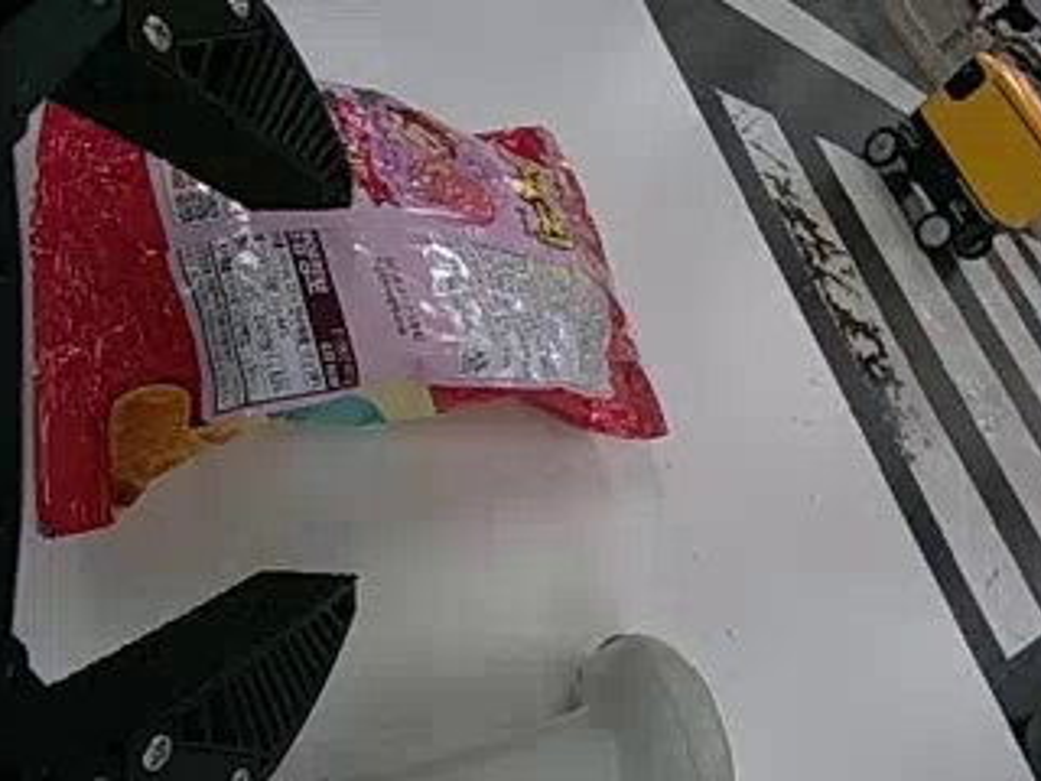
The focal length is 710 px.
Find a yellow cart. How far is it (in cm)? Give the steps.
Position in the image: (984, 164)
Opposite edges: (945, 90), (1031, 220)
Size in the image = sqrt((1031 - 945)^2 + (220 - 90)^2) = 156 px
Actual size: about 74.6 cm
Distance from the camera = focal length * actual size / size in the image = 710 * 74.6 / 156 = 339.5 cm
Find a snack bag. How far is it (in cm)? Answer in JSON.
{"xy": [411, 304], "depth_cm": 22.8}
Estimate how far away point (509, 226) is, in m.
0.286
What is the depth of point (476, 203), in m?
0.278
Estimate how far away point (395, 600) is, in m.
0.244
